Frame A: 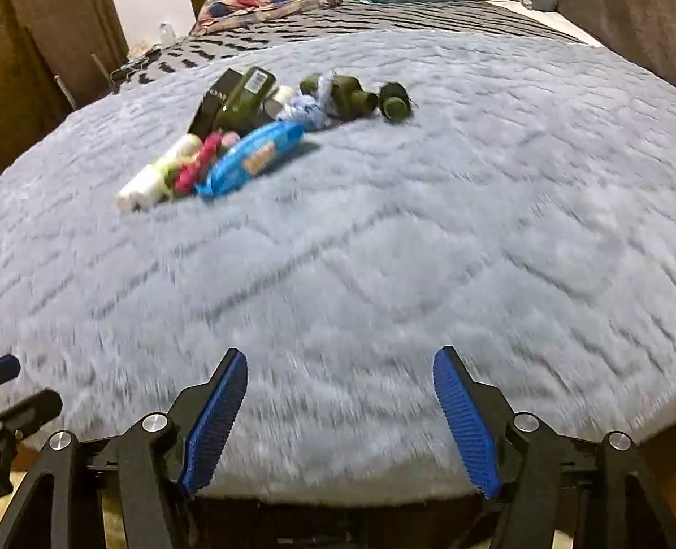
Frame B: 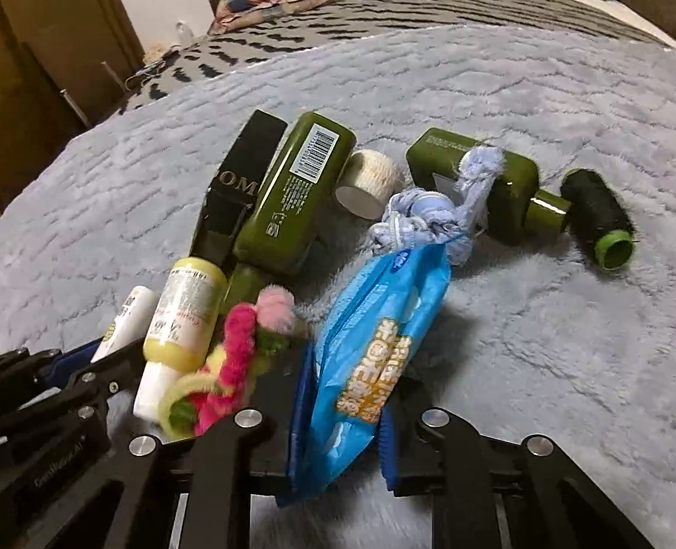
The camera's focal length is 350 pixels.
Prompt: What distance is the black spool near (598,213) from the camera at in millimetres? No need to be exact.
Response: 115

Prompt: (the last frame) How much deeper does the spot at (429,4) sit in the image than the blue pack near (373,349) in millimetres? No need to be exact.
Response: 576

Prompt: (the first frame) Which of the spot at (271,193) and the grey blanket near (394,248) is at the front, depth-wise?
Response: grey blanket near (394,248)

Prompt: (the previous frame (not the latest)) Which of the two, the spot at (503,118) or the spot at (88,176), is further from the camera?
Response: spot at (88,176)

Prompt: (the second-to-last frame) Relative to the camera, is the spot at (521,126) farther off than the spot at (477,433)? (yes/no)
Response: yes

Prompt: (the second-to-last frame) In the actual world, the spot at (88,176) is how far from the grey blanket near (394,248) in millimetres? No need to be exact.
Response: 394

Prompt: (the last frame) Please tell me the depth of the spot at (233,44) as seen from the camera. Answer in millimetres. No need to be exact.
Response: 902

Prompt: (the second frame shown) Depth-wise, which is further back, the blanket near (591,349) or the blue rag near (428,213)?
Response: blue rag

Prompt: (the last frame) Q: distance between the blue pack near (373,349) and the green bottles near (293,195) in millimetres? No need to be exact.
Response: 84

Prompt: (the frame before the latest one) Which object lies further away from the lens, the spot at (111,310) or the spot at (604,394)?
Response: spot at (111,310)

